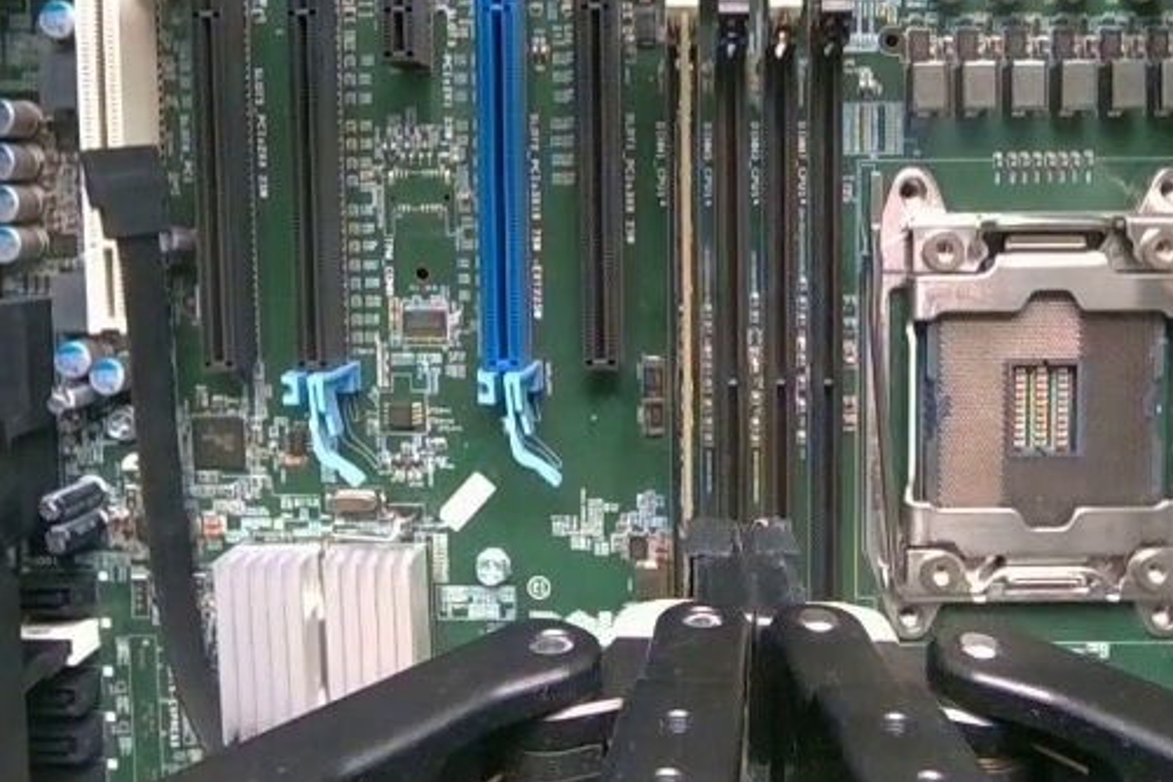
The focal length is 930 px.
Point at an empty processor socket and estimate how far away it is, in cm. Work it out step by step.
Location: (1045, 394)
Edges: (1045, 214), (1045, 600)
Apparent size = 600 - 214 = 386 px
True size ≈ 8.4 cm
Depth = focal length × true size / apparent size = 930 × 8.4 / 386 = 20.2 cm
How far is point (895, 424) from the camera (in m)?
0.200
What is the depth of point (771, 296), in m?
0.199
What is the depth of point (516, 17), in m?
0.192
